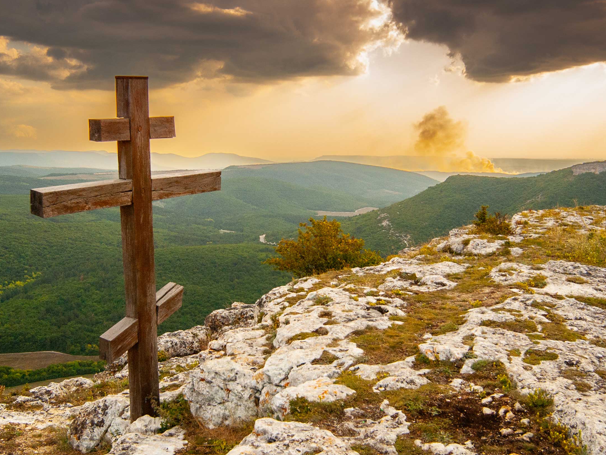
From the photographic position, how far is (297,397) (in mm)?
5760

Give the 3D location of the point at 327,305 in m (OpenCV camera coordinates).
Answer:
(0.55, 1.90, 9.97)

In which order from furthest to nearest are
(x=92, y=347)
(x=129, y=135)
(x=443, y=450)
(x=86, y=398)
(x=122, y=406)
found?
(x=92, y=347)
(x=86, y=398)
(x=122, y=406)
(x=129, y=135)
(x=443, y=450)

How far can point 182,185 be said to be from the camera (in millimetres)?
7108

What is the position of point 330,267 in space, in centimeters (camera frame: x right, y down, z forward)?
(118, 187, 1914)

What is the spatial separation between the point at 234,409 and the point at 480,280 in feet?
25.9

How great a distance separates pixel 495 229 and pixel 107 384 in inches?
605

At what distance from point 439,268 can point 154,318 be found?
29.3 feet

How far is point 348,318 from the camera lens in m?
8.96

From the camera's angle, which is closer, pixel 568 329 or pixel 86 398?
pixel 568 329

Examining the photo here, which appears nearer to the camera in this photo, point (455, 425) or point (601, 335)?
point (455, 425)

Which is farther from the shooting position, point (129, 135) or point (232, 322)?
point (232, 322)

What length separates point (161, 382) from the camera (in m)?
8.63

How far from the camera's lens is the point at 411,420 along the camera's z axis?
519 centimetres

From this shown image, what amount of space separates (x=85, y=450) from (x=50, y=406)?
313 cm

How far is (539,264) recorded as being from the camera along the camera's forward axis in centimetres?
1224

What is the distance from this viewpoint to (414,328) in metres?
8.39

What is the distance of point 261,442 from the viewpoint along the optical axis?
4.58 metres

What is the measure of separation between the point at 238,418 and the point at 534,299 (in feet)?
22.3

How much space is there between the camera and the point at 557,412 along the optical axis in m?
5.08

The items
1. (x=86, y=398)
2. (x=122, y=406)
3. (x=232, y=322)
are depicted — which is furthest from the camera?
(x=232, y=322)

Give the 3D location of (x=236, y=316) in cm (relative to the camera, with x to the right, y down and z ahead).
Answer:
(-248, 324, 1451)

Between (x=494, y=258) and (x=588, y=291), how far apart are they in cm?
426
